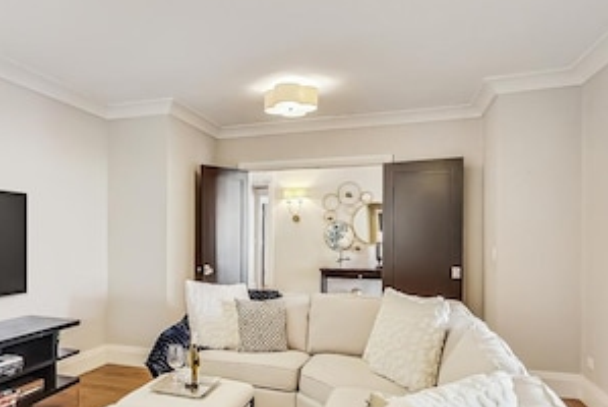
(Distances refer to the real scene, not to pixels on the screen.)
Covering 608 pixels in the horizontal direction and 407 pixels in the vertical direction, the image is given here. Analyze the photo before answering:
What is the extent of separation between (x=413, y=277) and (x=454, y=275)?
0.36 meters

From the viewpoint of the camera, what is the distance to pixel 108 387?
380 centimetres

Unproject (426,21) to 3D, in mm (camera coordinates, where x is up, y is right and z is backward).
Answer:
(1063, 663, -3224)

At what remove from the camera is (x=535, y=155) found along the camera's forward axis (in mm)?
4414

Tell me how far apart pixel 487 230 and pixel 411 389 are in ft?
7.83

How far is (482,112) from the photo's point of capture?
5155 millimetres

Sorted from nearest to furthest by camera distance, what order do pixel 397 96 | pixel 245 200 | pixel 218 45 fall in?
pixel 218 45
pixel 397 96
pixel 245 200

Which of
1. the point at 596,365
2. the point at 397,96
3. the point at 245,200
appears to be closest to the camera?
the point at 596,365

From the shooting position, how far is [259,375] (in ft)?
10.5

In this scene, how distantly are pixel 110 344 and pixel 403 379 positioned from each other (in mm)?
2960

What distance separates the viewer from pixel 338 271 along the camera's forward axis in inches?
315

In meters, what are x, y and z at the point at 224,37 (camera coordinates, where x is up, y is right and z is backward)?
(1.05, -0.55, -3.21)

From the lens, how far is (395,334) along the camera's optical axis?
3.09 metres

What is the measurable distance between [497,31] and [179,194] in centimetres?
292

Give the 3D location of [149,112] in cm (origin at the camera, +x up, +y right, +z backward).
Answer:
(85, -151, -459)

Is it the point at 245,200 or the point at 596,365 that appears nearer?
the point at 596,365

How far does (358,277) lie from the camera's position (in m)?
8.01

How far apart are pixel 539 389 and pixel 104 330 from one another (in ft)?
12.9

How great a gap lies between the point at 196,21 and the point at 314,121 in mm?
2687

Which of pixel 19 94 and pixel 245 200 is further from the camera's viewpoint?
pixel 245 200

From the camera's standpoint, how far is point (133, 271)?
15.0ft

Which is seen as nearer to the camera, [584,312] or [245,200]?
[584,312]

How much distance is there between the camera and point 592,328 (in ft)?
13.4
